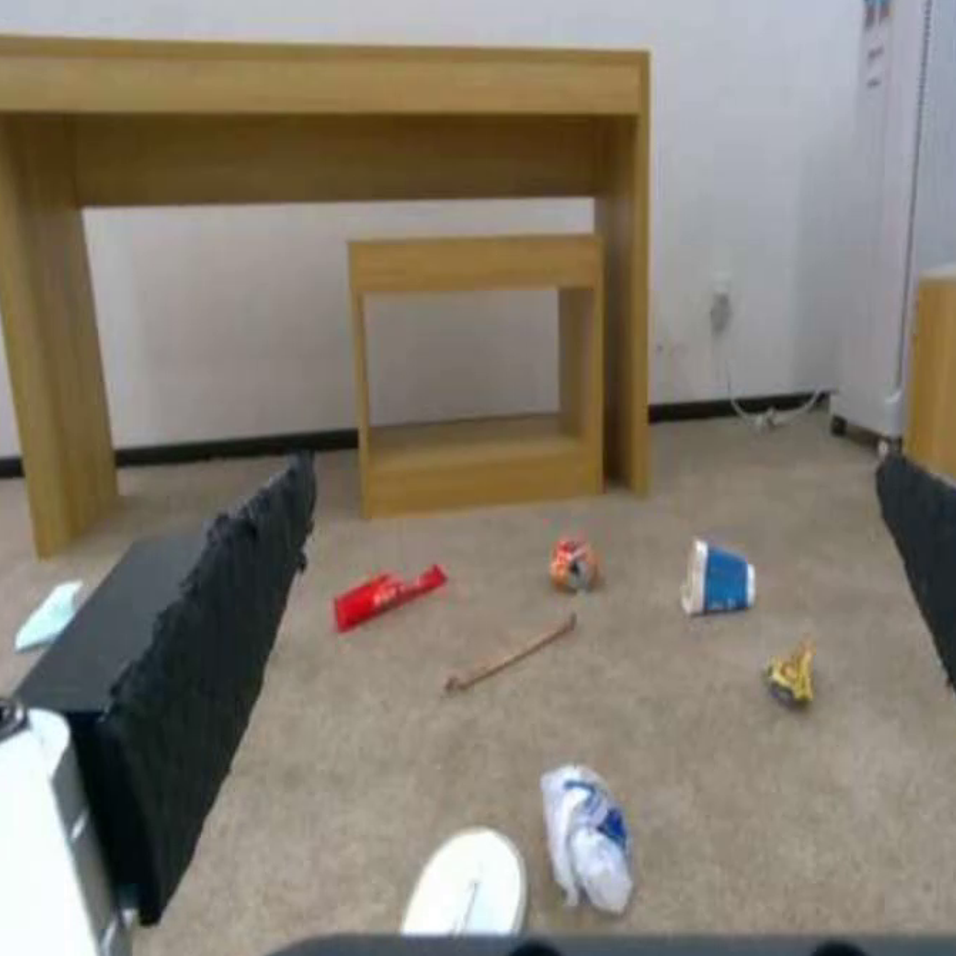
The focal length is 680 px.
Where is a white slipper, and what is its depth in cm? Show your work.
Pixel: (473, 885)
Endpoints: (418, 881), (526, 881)
Apparent size = 526 − 418 = 108 px
Physical size ≈ 10.3 cm
Depth = focal length × physical size / apparent size = 680 × 10.3 / 108 = 64.9 cm
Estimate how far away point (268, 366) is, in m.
2.07
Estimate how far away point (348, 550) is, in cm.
142.7
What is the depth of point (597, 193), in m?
1.84
